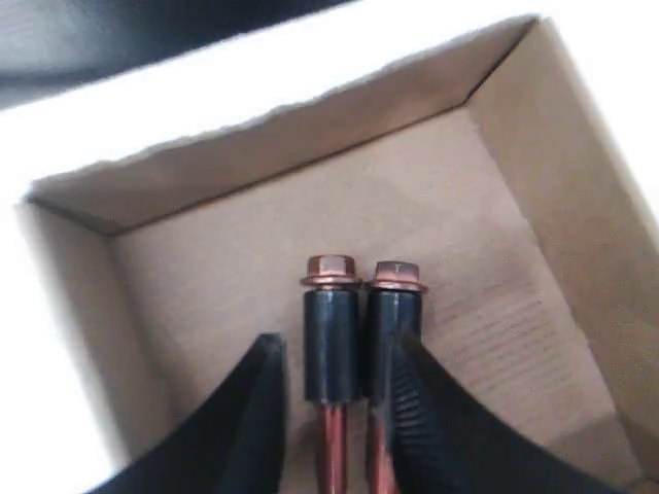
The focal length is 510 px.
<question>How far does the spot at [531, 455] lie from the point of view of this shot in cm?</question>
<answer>Estimated at 6.8 centimeters.</answer>
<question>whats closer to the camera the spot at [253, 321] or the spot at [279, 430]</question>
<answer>That would be the spot at [279, 430].</answer>
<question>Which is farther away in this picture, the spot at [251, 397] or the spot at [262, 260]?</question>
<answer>It would be the spot at [262, 260].</answer>
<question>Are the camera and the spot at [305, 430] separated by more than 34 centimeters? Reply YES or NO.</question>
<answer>NO</answer>
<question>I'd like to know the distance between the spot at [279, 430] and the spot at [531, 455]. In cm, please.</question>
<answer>5.1 centimeters or so.</answer>
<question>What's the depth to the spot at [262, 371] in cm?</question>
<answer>I'd say 9.4 centimeters.</answer>
